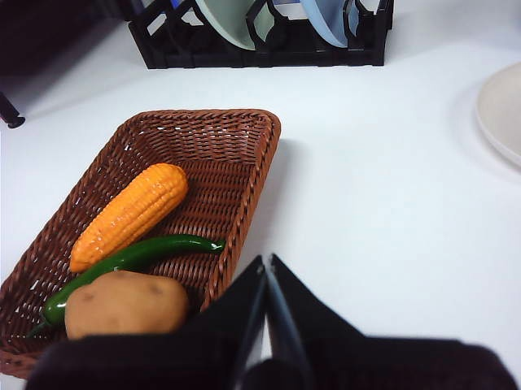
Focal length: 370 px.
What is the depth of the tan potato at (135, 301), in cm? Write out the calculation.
Actual size ≈ 9.1 cm
Endpoints: (65, 307), (187, 298)
Apparent size = √((187 − 65)² + (307 − 298)²) = 122 px
Depth = focal length × actual size / apparent size = 370 × 9.1 / 122 = 27.6 cm
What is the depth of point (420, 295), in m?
0.30
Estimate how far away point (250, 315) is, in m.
0.09
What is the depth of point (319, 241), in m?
0.35
